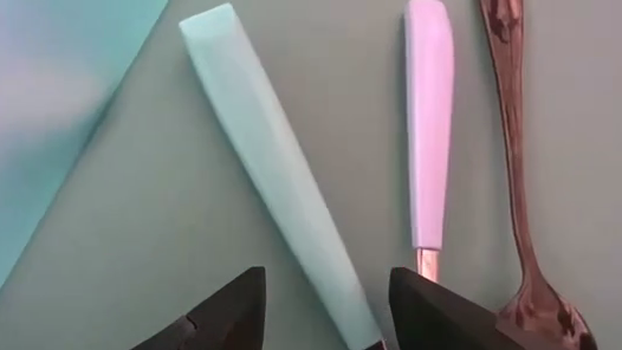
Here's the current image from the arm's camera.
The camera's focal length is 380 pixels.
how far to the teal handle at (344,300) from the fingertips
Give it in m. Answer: It measures 0.007 meters.
